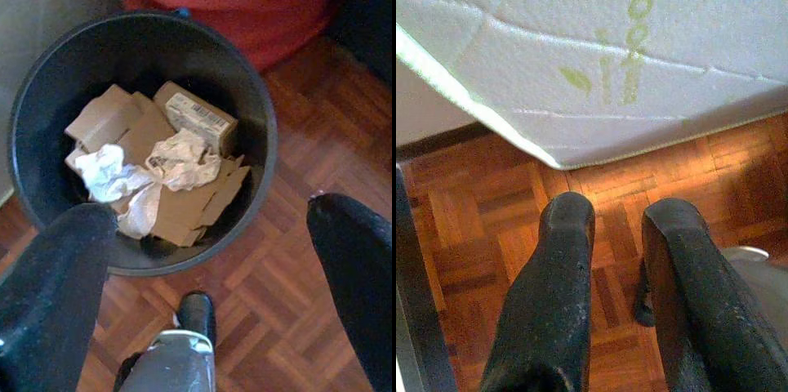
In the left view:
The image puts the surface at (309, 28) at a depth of 586 millimetres.
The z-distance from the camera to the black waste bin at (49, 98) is 405 millimetres.
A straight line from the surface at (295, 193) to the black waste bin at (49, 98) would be 444 millimetres long.
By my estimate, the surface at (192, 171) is 492 millimetres from the camera.
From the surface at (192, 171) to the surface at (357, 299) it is 423 millimetres.
